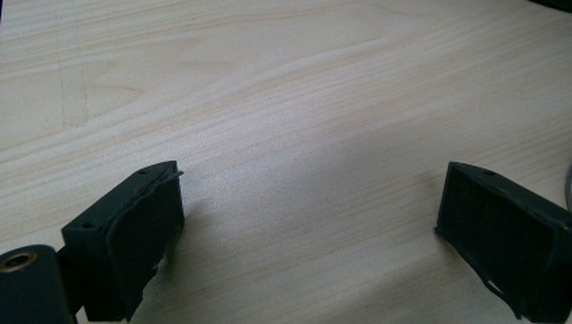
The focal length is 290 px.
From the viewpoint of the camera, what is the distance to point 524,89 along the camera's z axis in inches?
5.16

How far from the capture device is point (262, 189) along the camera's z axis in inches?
4.32

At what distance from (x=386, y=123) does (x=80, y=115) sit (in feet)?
0.427

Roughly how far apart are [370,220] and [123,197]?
0.256ft

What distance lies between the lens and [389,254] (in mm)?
99

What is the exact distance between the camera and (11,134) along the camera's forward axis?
0.120 m

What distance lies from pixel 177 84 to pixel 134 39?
3.9 cm

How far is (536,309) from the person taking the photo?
0.202ft

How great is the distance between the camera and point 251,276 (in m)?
0.097

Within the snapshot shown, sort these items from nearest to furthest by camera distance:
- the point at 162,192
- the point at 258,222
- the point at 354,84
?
the point at 162,192 → the point at 258,222 → the point at 354,84

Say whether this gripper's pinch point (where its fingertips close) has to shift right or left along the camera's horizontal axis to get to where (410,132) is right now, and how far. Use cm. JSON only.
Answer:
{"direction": "right", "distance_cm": 4.2}

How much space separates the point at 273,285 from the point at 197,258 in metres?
0.027

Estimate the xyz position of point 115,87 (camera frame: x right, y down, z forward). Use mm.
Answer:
(-77, -34, 131)

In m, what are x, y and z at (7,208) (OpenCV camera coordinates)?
(-0.101, 0.017, 0.106)

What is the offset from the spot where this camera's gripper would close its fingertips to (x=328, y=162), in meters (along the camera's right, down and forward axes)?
(0.007, -0.007, 0.001)

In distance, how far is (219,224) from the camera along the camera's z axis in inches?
4.10

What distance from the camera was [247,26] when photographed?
149mm

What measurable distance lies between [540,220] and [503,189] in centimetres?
1.2

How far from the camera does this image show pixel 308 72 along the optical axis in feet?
0.443

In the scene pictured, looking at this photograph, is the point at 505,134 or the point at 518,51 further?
the point at 518,51

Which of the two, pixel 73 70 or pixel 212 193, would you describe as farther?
pixel 73 70

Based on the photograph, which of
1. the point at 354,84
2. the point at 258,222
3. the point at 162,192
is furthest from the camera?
the point at 354,84

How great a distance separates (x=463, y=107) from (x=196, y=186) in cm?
11.7

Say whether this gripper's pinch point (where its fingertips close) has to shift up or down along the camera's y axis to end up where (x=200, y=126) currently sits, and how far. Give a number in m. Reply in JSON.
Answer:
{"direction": "up", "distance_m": 0.022}

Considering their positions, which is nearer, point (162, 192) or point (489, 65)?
point (162, 192)

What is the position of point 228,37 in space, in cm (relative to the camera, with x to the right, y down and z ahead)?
(-2.9, -6.2, 14.5)

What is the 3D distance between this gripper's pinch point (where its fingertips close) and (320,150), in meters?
0.013
